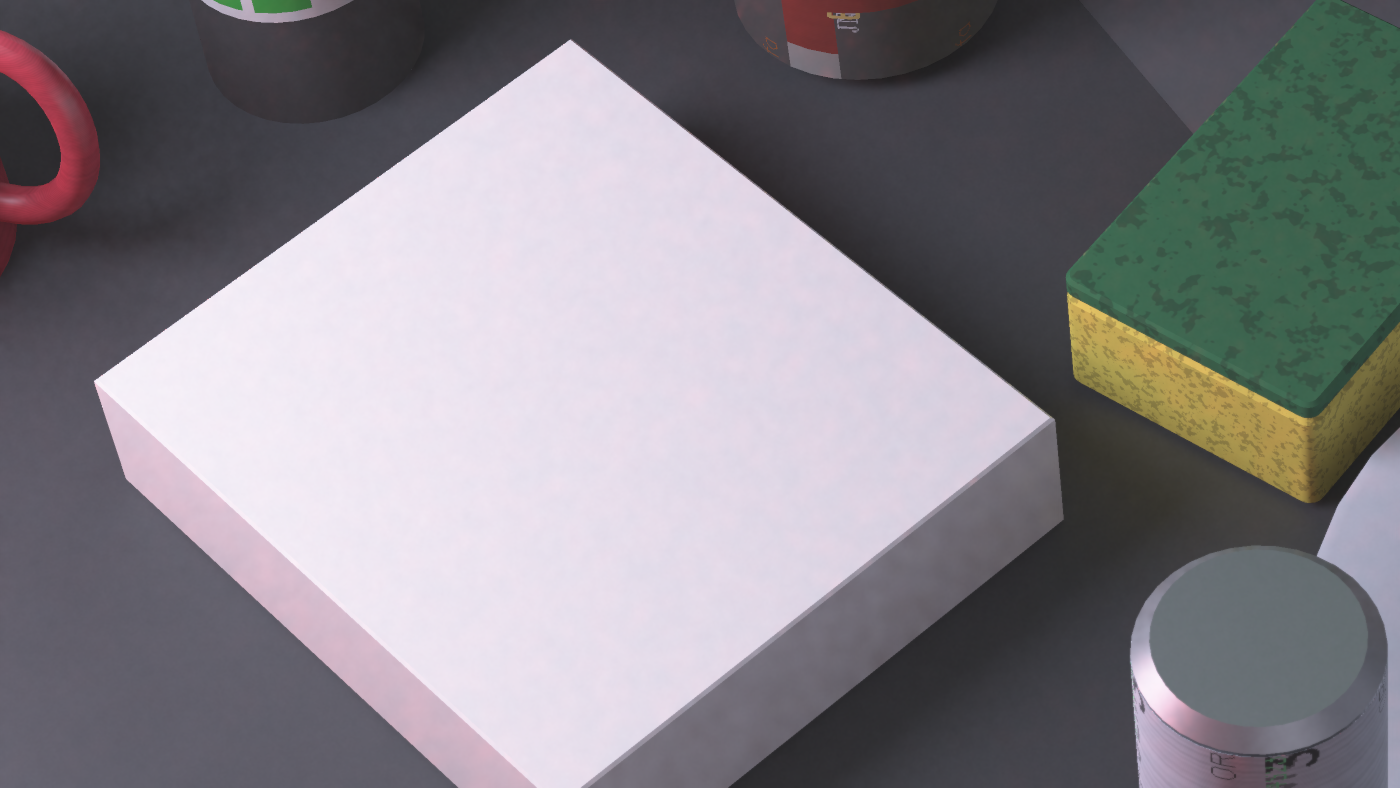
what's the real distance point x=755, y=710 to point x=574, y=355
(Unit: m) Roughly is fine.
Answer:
0.1 m
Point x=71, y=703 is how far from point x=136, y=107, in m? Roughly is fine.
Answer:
0.2 m
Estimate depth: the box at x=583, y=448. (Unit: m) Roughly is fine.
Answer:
1.2 m
